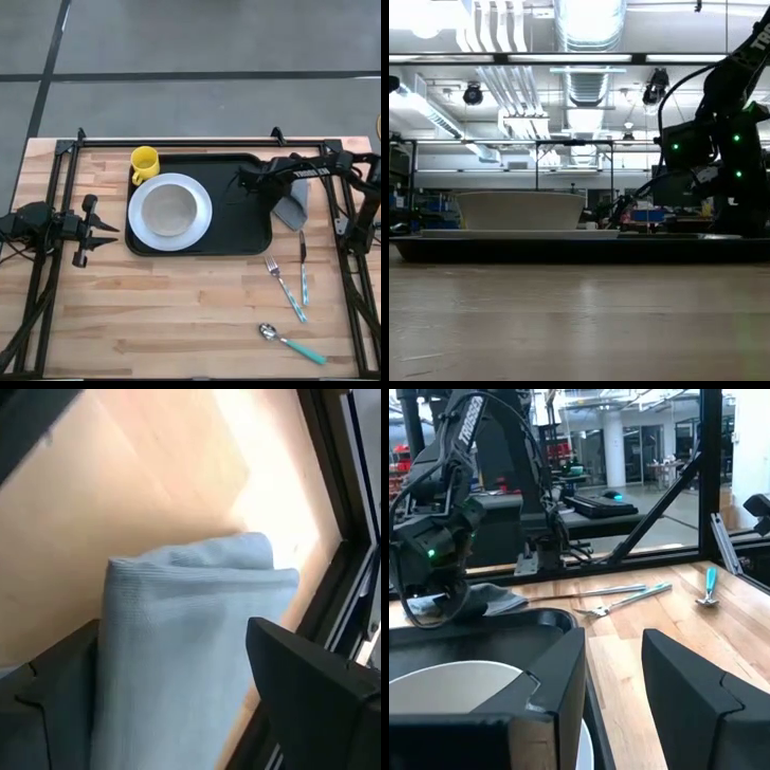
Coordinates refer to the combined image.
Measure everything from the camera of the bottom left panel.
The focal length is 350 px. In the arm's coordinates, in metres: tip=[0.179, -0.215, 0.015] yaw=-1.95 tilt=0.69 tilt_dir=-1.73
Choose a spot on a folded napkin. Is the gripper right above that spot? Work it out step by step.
Folded napkin: at (176, 643)
Going straight down, the gripper lands at: (178, 635)
Offset right in the image: about 0.000 m
Offset up in the image: about -0.002 m
Image right, in the arm's axes = (cos(yaw), sin(yaw)) = (cos(-1.95), sin(-1.95)) = (-0.370, -0.929)
Image up, in the arm's axes = (-sin(yaw), cos(yaw)) = (0.929, -0.370)
Move = offset right * image right + offset up * image up = 0.000 * (-0.370, -0.929) + (-0.002) * (0.929, -0.370) = (-0.002, 0.001) m
Goal = tip + move = (0.179, -0.215) + (-0.002, 0.001) = (0.177, -0.214) m
Length of the move = sqrt((-0.002)^2 + 0.001^2) = 0.002 m
Lined up (within 0.02 m)? 0.002 < 0.02, so yes
